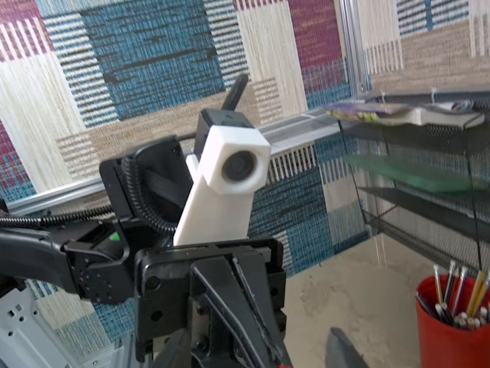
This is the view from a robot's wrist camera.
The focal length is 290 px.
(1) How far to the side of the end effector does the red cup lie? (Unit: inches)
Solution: right by 10.8
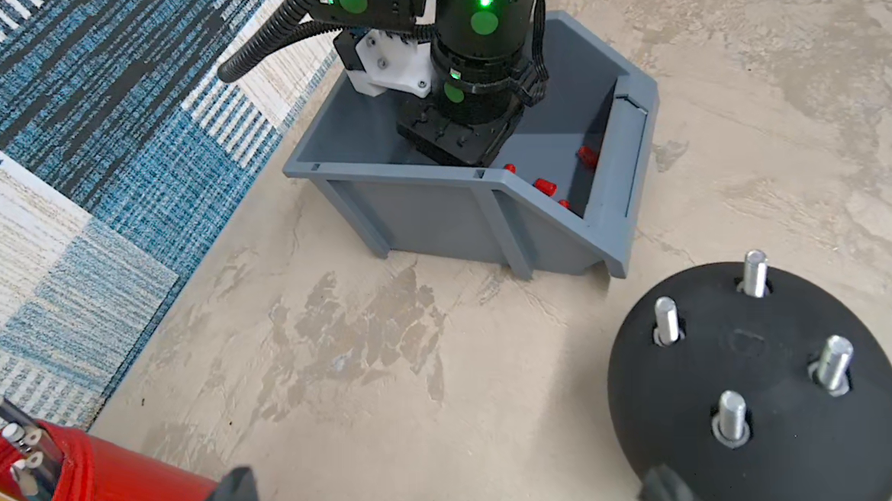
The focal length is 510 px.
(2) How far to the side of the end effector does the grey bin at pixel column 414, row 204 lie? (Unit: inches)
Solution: left by 1.1
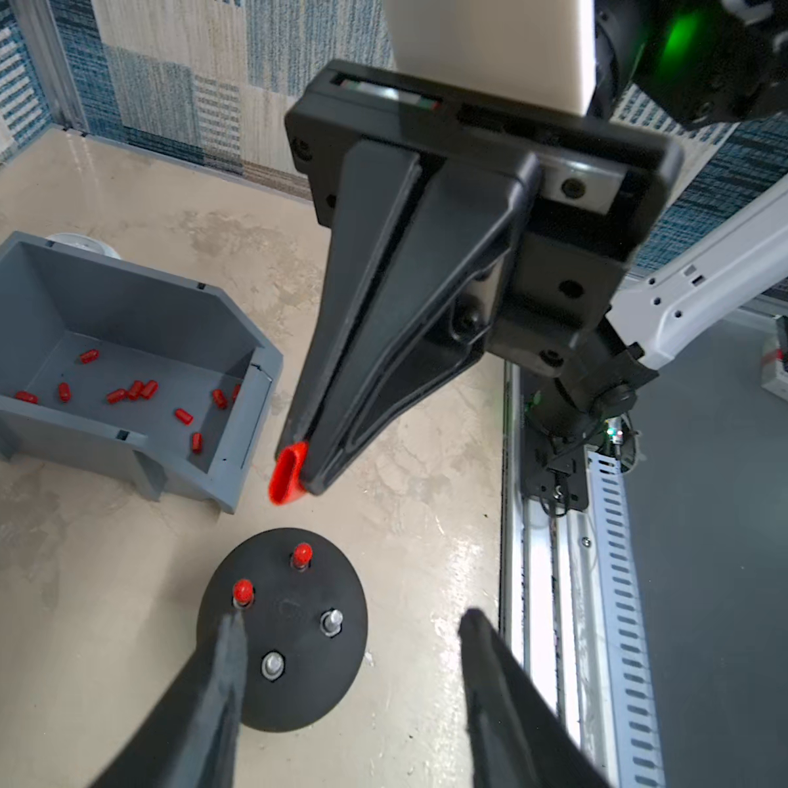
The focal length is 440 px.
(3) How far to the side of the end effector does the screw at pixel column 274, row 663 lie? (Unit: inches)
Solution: left by 1.9
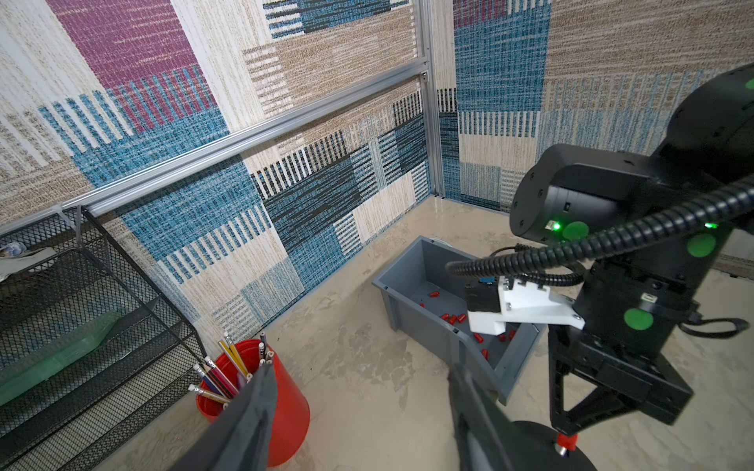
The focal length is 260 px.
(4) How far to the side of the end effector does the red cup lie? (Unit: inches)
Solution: left by 4.2
